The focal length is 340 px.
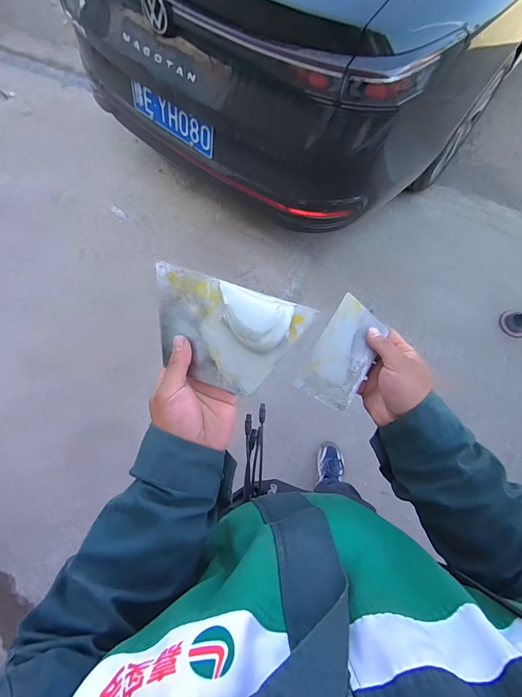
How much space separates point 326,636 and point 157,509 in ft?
0.558

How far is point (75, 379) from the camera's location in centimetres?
147.4

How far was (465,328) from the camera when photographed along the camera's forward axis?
1.624 m

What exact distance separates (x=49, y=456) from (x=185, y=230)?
4.083ft

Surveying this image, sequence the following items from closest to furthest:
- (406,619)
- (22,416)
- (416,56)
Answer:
(406,619) → (416,56) → (22,416)

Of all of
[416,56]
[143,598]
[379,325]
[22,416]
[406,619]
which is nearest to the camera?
[406,619]

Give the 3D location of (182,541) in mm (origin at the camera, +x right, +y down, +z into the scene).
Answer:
(-71, 174, 309)

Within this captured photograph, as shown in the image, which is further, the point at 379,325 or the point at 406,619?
the point at 379,325

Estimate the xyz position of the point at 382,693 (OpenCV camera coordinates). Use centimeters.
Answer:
(7.3, 20.5, 20.3)

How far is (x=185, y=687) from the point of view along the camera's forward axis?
18.8 cm

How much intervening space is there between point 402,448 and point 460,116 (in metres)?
1.688

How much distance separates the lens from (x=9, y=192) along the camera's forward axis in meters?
1.893

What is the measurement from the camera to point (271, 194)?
142.0cm

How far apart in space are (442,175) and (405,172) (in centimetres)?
52.2

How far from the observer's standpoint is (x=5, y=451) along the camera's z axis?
1408mm

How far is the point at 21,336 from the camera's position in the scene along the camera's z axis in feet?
4.868

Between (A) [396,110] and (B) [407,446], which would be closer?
(B) [407,446]

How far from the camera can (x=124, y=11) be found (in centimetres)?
161.2

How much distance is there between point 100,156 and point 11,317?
1.132 metres

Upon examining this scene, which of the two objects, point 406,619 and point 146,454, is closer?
point 406,619

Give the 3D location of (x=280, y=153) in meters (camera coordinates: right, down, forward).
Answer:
(0.070, -0.707, 1.242)

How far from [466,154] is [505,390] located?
1402 millimetres

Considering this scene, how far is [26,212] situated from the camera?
185.7cm
